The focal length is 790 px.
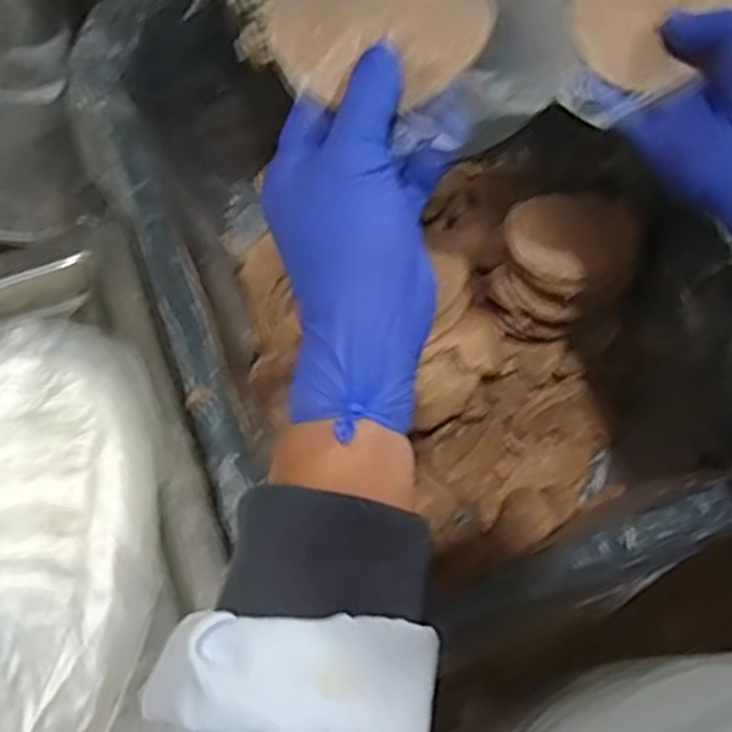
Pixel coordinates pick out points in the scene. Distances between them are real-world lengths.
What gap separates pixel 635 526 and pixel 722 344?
0.18m

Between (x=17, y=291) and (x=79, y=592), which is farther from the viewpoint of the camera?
(x=17, y=291)

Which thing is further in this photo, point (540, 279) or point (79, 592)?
point (540, 279)

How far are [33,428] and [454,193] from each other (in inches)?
15.84

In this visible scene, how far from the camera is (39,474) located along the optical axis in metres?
0.46

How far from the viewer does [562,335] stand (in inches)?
23.85

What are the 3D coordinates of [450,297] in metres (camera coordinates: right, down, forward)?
(0.058, -0.047, 0.557)

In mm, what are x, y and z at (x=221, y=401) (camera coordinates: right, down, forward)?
(-85, 21, 461)

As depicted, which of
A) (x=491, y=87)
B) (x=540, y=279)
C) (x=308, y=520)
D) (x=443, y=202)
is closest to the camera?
(x=308, y=520)

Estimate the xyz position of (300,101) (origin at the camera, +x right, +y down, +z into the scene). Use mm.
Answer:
(-26, -105, 318)

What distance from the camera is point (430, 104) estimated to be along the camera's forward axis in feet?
1.04

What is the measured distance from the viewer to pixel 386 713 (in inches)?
10.58

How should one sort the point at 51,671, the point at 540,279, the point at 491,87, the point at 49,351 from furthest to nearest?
the point at 540,279, the point at 49,351, the point at 51,671, the point at 491,87

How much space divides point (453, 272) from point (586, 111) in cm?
17.9

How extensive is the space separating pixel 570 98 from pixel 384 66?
12.3 cm

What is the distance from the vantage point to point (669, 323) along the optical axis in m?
0.58

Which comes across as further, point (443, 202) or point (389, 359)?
point (443, 202)

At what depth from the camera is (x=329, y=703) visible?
10.15 inches

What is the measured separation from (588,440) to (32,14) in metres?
0.65

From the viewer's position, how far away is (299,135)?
1.040 feet

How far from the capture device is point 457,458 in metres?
0.64

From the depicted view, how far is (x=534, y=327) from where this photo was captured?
0.60 metres

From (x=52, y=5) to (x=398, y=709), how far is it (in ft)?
2.53
